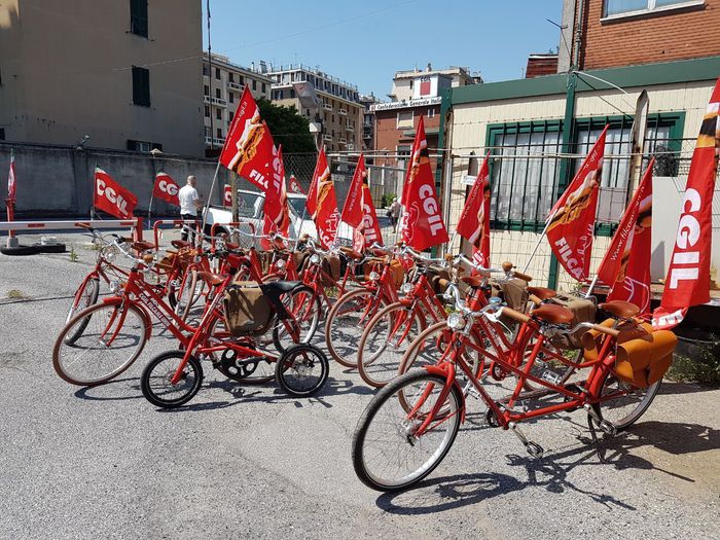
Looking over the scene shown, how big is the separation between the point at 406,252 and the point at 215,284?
1.87 meters

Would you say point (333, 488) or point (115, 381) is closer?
point (333, 488)

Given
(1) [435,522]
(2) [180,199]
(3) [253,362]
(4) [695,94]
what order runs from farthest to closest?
1. (2) [180,199]
2. (4) [695,94]
3. (3) [253,362]
4. (1) [435,522]

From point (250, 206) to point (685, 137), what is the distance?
9466mm

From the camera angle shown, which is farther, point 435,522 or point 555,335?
point 555,335

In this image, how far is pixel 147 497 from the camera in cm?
299

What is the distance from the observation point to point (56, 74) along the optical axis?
938 inches

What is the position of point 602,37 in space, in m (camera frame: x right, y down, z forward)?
(3.93, -3.77, 8.49)

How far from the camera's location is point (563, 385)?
3770 mm

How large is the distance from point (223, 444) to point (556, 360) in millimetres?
2765

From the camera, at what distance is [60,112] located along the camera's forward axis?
24.2 metres

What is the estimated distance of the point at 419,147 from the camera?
19.9 feet

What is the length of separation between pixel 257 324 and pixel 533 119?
595 centimetres

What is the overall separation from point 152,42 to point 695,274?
99.1ft

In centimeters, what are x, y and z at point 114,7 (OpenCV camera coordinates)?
(-1212, -1296, 2588)

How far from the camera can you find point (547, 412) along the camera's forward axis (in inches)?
142

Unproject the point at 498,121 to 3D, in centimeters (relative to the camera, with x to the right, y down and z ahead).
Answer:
(227, -243, 859)

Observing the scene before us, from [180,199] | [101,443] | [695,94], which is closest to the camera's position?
[101,443]

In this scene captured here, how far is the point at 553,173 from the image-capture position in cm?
798

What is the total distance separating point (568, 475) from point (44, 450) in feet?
11.3

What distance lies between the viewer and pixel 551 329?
366 centimetres

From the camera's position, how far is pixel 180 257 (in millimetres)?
6363

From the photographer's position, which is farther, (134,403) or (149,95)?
(149,95)
